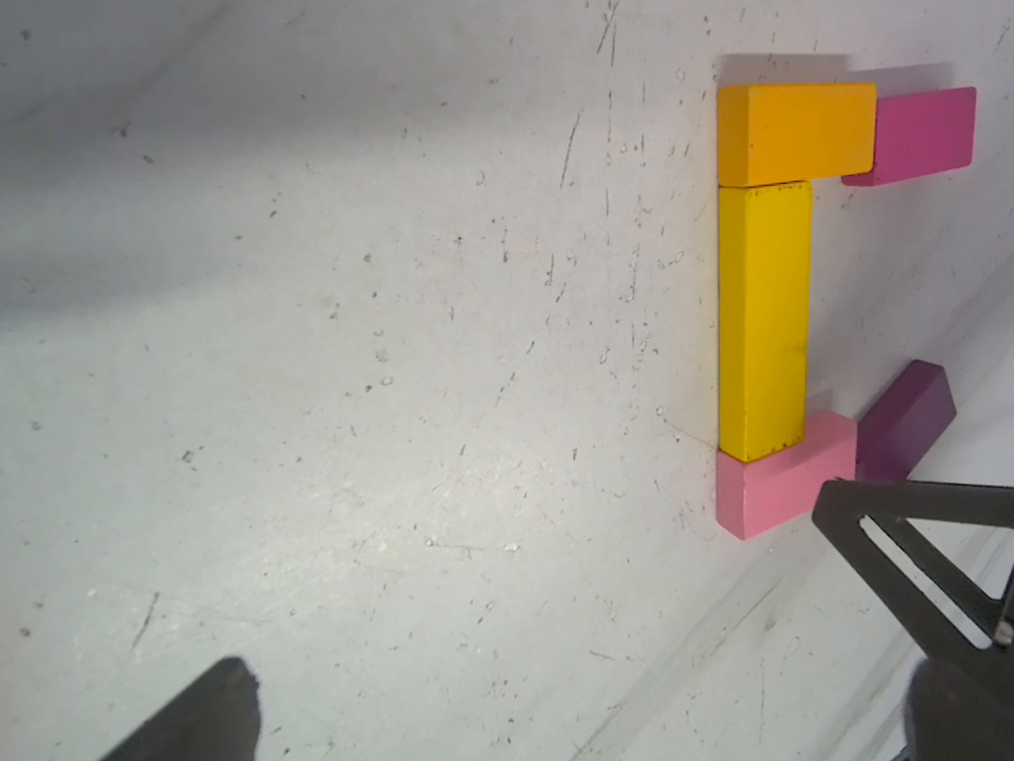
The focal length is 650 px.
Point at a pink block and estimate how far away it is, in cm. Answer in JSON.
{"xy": [768, 490], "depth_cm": 24.1}
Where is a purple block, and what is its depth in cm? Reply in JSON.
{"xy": [910, 414], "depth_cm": 27.8}
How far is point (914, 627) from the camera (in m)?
0.198
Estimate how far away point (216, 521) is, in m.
0.162
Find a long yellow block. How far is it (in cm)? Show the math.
Location: (768, 212)
Edges: (766, 187), (766, 454)
Size in the image = 454 − 187 = 267 px
Physical size ≈ 8.9 cm
Distance from the camera = focal length × physical size ÷ size in the image = 650 × 8.9 ÷ 267 = 21.7 cm
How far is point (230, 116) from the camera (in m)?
0.147
